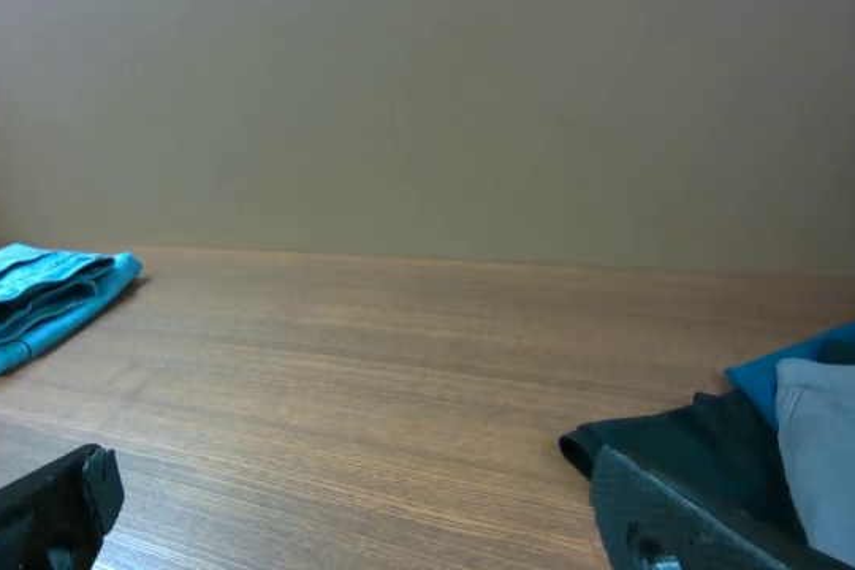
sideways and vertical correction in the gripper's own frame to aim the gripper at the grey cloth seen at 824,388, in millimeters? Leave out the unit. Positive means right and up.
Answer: [300, -127]
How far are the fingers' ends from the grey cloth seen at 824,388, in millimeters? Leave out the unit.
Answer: 383
